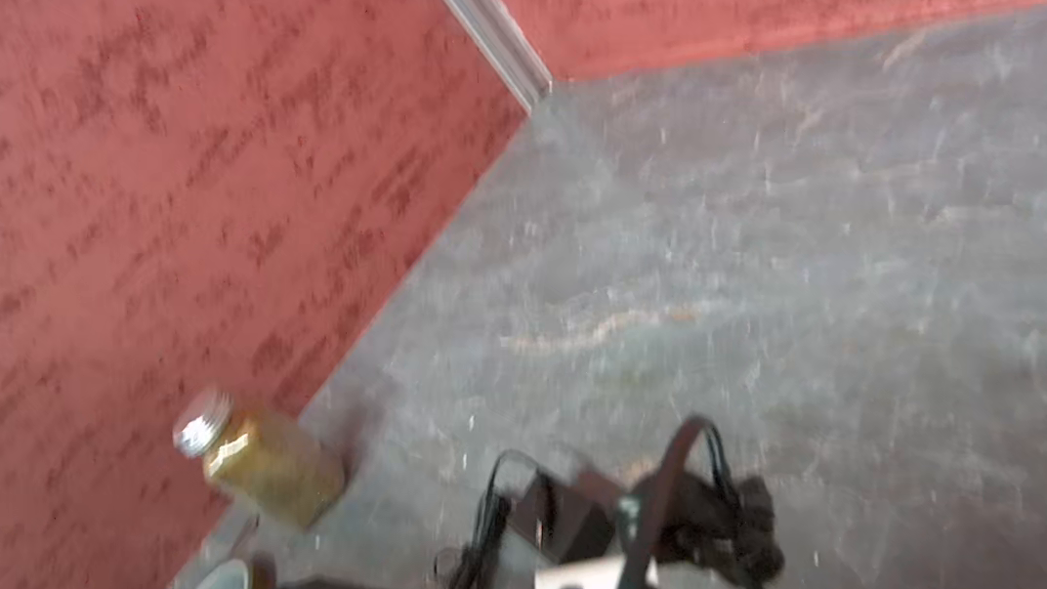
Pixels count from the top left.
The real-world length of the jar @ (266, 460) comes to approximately twelve centimetres.
